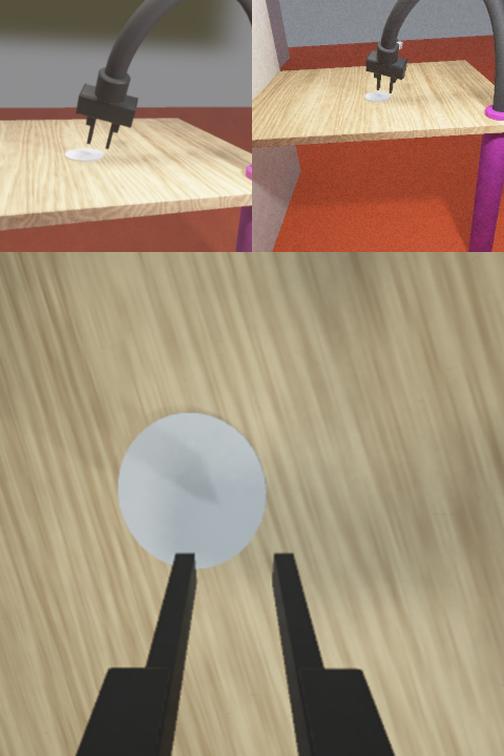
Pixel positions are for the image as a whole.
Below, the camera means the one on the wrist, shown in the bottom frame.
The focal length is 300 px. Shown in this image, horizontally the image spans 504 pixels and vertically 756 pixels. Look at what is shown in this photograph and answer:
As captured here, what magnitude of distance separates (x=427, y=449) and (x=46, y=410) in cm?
25.0

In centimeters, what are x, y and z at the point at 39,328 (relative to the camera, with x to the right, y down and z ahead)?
(-15.3, -12.5, 19.4)

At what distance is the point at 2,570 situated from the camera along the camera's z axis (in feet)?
0.74

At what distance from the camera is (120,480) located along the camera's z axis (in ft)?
0.64

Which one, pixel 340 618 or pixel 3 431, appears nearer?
pixel 340 618

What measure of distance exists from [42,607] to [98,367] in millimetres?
187

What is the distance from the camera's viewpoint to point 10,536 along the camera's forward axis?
0.720ft

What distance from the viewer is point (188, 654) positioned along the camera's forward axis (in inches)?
8.18

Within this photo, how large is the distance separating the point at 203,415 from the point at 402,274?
13.1 centimetres

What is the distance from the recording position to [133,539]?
0.20 meters

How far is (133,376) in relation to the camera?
0.617 ft

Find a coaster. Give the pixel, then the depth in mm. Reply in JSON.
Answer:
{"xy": [192, 489], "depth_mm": 188}

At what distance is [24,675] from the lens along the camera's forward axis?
0.23 meters

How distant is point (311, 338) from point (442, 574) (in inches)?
6.03

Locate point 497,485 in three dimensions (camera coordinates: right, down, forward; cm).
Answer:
(12.8, -1.0, 16.6)

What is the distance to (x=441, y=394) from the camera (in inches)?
6.46
